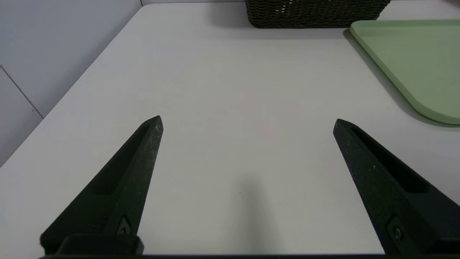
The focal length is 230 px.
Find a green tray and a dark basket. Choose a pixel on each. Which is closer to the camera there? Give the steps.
Green tray: at (413, 61), depth ≈ 33.5 cm
Dark basket: at (316, 14), depth ≈ 40.8 cm
Depths: 33.5 < 40.8
Answer: green tray
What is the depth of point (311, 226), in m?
0.17
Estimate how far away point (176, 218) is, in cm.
18.1
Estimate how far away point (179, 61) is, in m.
0.36
